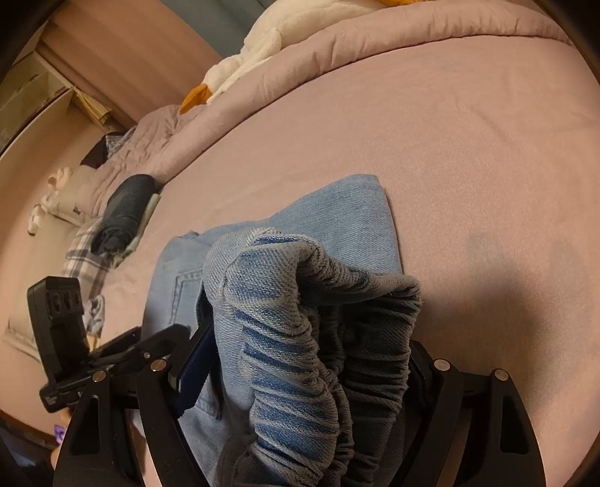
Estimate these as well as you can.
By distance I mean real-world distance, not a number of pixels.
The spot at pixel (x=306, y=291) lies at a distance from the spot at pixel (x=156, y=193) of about sixty-two centimetres.
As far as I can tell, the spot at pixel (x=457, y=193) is ten centimetres from the camera.
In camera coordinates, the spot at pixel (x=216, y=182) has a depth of thirty-one centimetres.
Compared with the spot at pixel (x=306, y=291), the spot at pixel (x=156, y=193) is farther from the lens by forty-five centimetres.
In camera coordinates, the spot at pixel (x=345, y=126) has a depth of nineteen centimetres.
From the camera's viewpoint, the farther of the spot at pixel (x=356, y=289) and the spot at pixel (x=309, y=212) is the spot at pixel (x=309, y=212).
